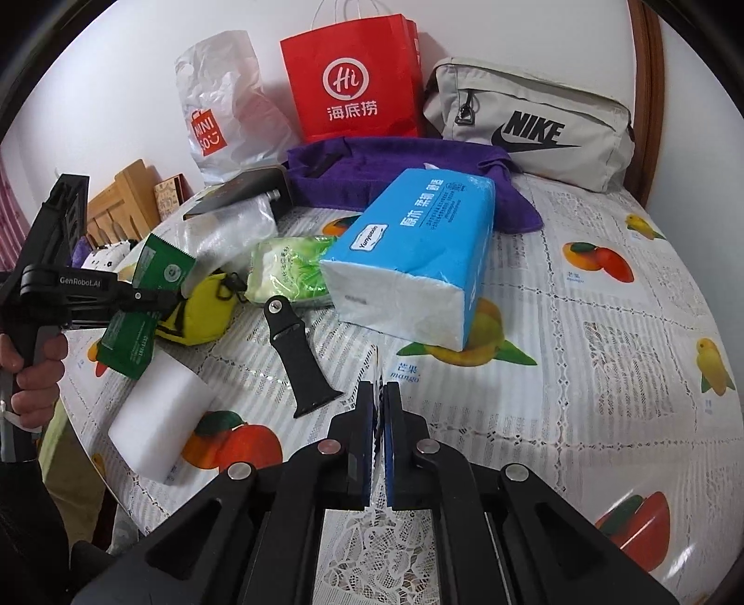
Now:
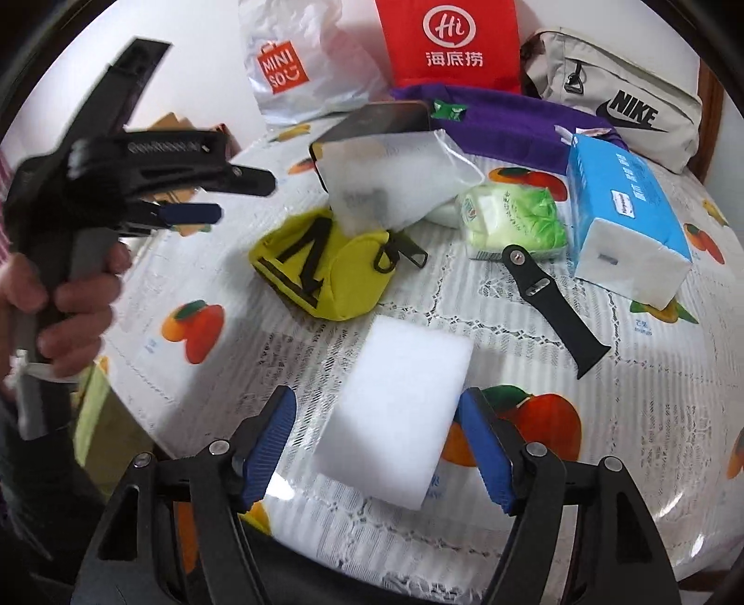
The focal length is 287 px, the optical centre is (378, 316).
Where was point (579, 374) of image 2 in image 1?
[297, 413]
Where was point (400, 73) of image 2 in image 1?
[307, 130]
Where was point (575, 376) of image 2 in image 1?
[293, 415]
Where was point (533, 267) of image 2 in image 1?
[288, 315]
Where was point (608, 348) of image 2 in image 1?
[340, 393]
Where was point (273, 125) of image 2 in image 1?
[208, 183]
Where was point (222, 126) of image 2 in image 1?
[180, 176]
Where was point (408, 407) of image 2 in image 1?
[147, 406]
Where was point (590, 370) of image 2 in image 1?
[312, 412]
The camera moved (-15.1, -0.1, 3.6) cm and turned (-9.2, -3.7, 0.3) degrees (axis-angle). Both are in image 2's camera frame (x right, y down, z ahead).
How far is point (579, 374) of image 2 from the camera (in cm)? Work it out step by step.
In image 1: (297, 413)
Lens distortion: too large to triangulate
Depth ≈ 13.1 cm
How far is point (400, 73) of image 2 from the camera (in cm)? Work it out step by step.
In image 1: (307, 130)
Lens distortion: too large to triangulate
Depth ≈ 37.3 cm
